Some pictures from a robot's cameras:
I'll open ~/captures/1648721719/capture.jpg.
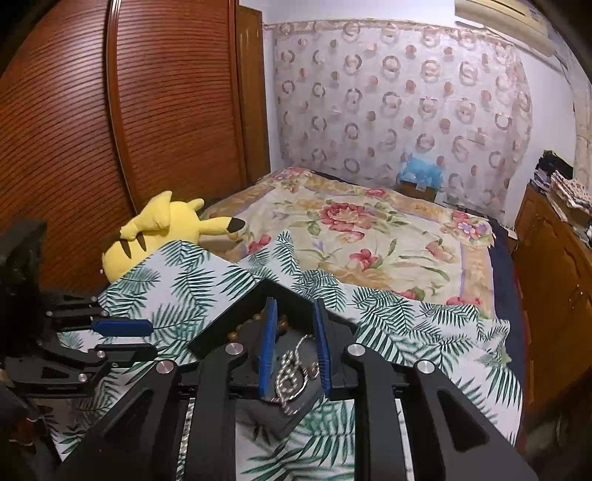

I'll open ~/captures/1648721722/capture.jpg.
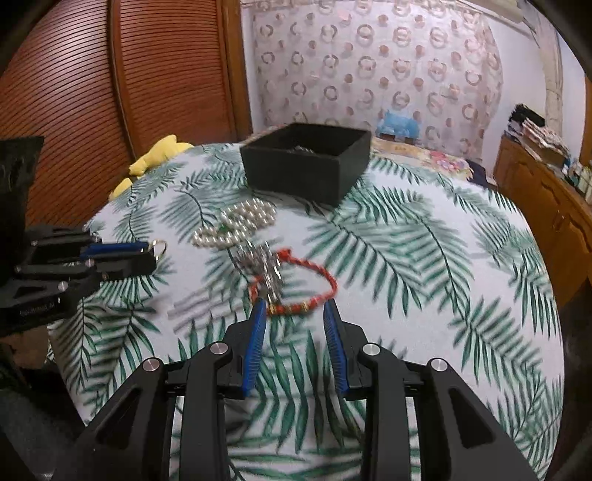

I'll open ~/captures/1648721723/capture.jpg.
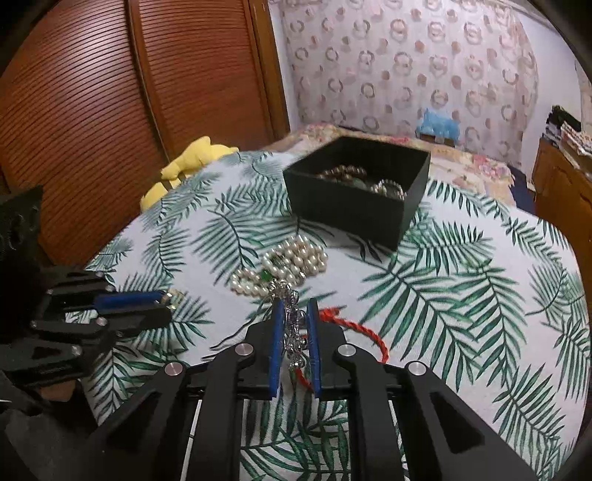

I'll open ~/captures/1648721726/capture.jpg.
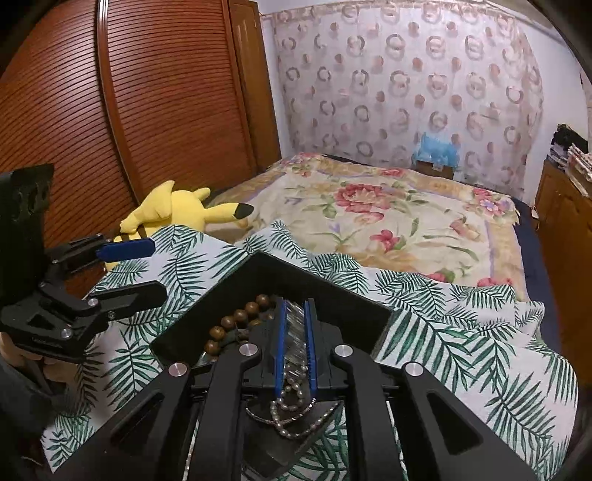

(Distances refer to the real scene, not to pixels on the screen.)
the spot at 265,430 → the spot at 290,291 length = 0.12 meters
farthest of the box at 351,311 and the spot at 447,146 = the spot at 447,146
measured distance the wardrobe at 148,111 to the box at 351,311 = 1.03 meters
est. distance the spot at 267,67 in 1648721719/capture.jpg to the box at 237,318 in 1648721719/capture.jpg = 2.39 meters
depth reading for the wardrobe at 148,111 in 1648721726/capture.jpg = 0.67 meters
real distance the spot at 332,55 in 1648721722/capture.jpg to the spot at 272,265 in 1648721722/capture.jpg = 2.18 meters
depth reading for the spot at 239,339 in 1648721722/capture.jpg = 0.09 meters
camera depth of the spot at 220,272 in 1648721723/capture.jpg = 0.22 meters
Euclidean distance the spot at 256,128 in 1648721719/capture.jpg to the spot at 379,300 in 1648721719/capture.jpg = 1.96 meters
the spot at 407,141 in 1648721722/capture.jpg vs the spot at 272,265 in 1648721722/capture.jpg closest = the spot at 272,265 in 1648721722/capture.jpg
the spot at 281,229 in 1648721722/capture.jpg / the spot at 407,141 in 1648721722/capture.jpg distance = 1.88 meters
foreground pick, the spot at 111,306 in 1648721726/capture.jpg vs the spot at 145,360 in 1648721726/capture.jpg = the spot at 111,306 in 1648721726/capture.jpg
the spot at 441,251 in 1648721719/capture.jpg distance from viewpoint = 0.81 meters
